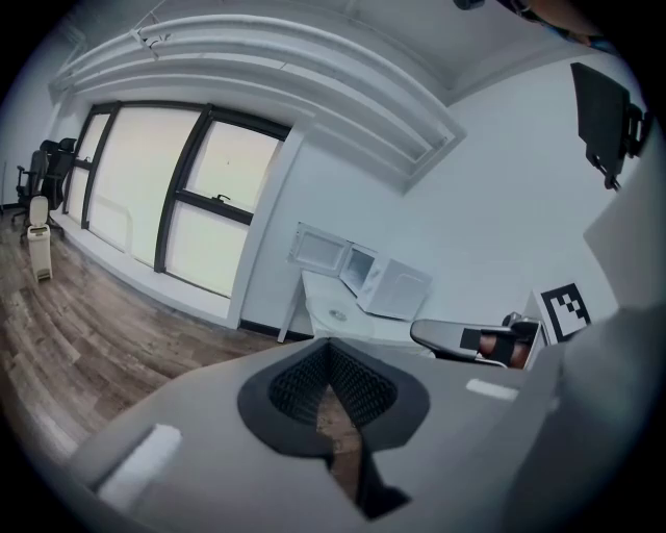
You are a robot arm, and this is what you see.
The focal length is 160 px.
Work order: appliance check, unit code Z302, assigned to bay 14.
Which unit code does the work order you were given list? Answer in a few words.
Z302

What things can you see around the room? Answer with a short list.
Microwave, table, windows, office chairs, bin, pipes

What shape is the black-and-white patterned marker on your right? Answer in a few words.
Roughly square

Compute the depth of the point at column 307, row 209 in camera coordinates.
108.6 cm

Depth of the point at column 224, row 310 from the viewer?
116.7 cm

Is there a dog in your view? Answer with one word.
No

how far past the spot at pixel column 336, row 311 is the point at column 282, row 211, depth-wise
51.4 cm

